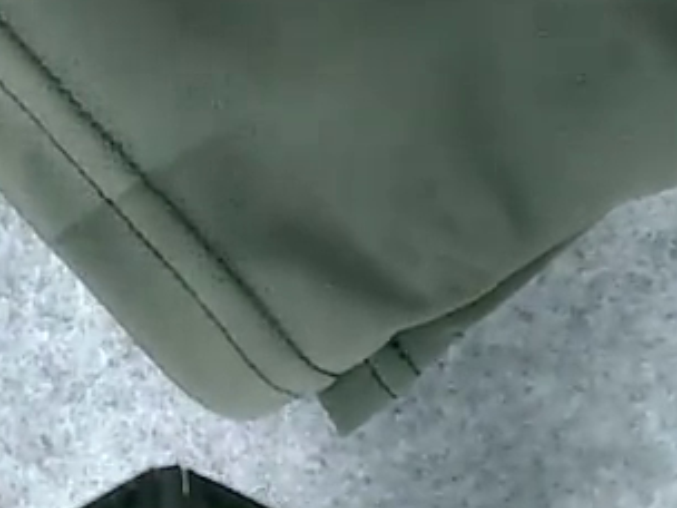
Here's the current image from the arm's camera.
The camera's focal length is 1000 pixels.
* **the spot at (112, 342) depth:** 0.189 m
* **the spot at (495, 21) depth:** 0.170 m
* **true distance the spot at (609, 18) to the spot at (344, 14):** 0.043 m
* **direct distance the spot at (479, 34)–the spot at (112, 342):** 0.086 m
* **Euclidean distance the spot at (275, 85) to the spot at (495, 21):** 0.037 m
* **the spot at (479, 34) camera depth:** 0.171 m
